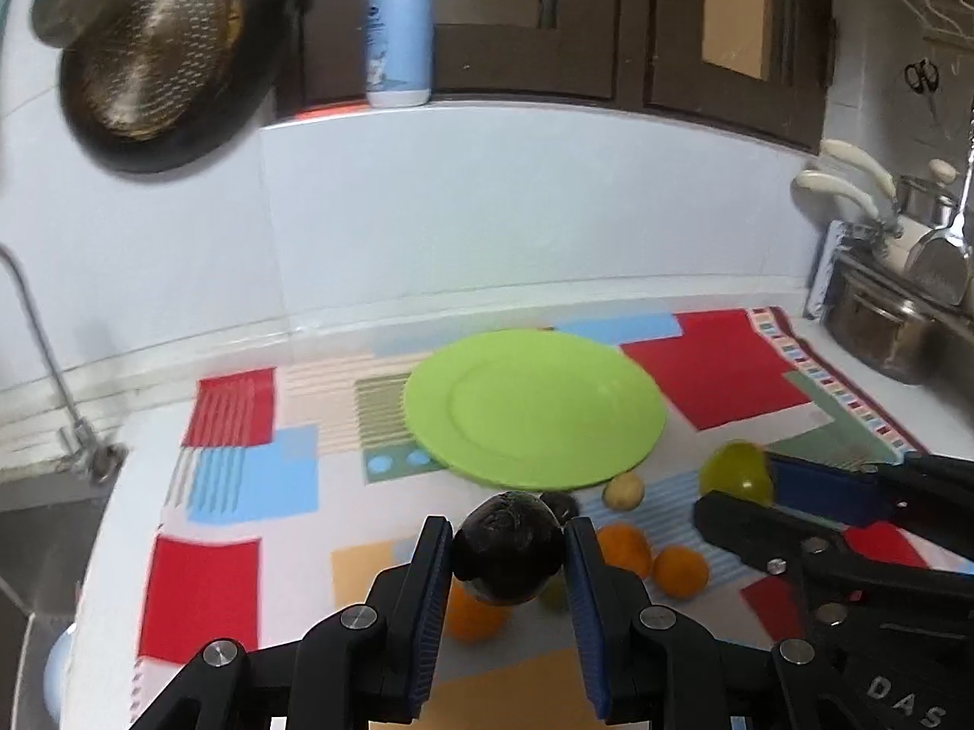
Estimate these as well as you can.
Pushing the green plate at <510, 407> to the dark round fruit at <506, 552> moves it, in depth from the camera, closer
Since the green plate at <510, 407> won't move, the yellow-green fruit at <739, 473> must go to the left in the image to meet it.
Carrying the dark round fruit at <506, 552> to the yellow-green fruit at <739, 473> means a horizontal move to the right in the frame.
Pushing the yellow-green fruit at <739, 473> to the dark round fruit at <506, 552> moves it, in depth from the camera, closer
Vertical direction in the photo, the green plate at <510, 407> to the dark round fruit at <506, 552>: down.
